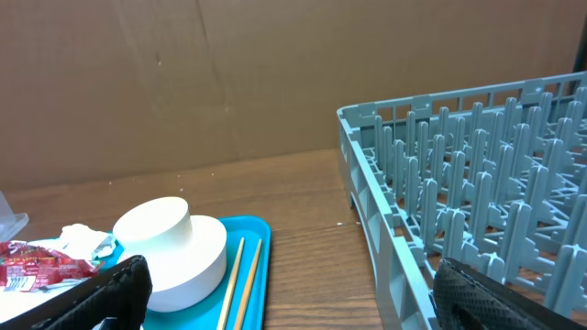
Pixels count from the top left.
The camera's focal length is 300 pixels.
Input: Which way is the teal tray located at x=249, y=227 from the gripper, left or right?
Output: Left.
Input: How far should the hand move laterally to line up with the small red wrapper?
Output: 31.1 centimetres to the left.
Input: How far is it, along the gripper's heading, from the fingertips to the teal tray?
Output: 26.5 centimetres.
